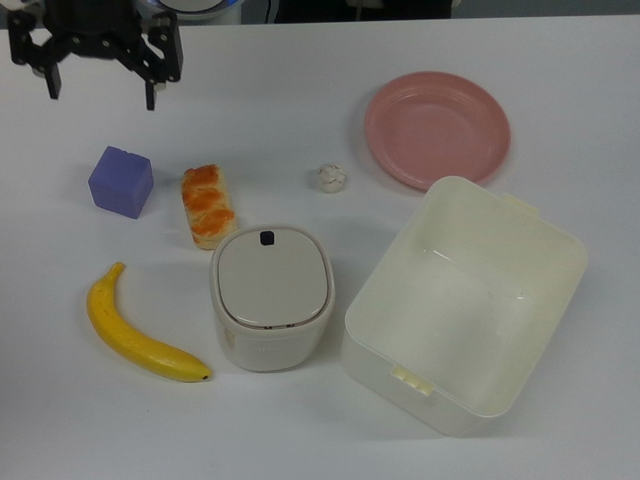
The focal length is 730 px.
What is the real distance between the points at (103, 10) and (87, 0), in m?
0.015
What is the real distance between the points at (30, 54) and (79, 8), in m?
0.110
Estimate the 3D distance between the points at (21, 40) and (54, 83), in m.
0.060
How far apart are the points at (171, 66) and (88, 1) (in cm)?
10.5
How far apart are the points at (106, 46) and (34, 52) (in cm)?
8.1
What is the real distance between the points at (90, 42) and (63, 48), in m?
0.024
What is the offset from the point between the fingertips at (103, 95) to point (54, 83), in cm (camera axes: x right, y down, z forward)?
-4.3, -0.7, -1.8
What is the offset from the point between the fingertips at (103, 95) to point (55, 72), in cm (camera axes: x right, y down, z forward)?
-4.1, -1.8, -1.8
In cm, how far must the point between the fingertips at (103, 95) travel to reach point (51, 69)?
5.6
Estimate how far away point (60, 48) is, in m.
0.633
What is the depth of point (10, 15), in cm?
61.2
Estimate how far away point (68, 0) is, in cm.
56.2
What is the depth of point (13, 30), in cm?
62.6
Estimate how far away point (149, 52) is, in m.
0.663
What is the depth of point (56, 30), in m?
0.623
